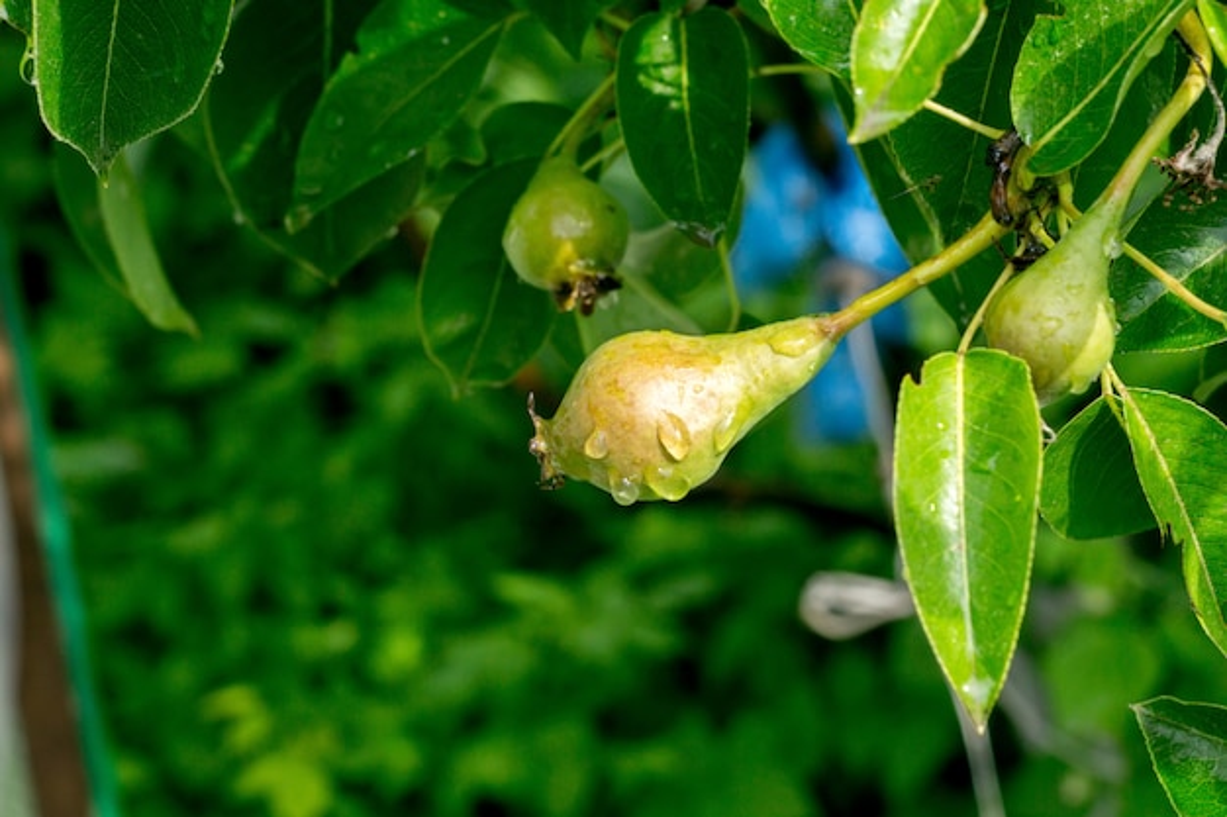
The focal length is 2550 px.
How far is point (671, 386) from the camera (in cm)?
38.4
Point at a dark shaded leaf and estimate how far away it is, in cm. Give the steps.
Pixel: (481, 288)
Edge pixels: (477, 384), (485, 173)
Span in the image = sqrt((485 - 477)^2 + (384 - 173)^2) = 211 px
True span: about 4.3 cm
Depth = focal length * true span / span in the image = 2550 * 4.3 / 211 = 52.0 cm
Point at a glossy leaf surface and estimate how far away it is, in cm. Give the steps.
Pixel: (969, 514)
Edge pixels: (969, 353), (977, 721)
Span in the image = sqrt((977 - 969)^2 + (721 - 353)^2) = 368 px
True span: about 5.3 cm
Depth = focal length * true span / span in the image = 2550 * 5.3 / 368 = 36.7 cm
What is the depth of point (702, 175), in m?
0.456
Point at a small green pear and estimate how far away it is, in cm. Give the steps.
Pixel: (671, 406)
Edge pixels: (541, 461), (835, 339)
Span in the image = sqrt((835 - 541)^2 + (461 - 339)^2) = 318 px
True span: about 4.8 cm
Depth = focal length * true span / span in the image = 2550 * 4.8 / 318 = 38.5 cm
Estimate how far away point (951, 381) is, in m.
0.379
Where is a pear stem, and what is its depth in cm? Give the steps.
Pixel: (1167, 112)
Edge pixels: (1118, 200), (1206, 36)
Span in the image = sqrt((1206 - 1118)^2 + (200 - 36)^2) = 186 px
True span: about 2.8 cm
Depth = focal length * true span / span in the image = 2550 * 2.8 / 186 = 38.4 cm
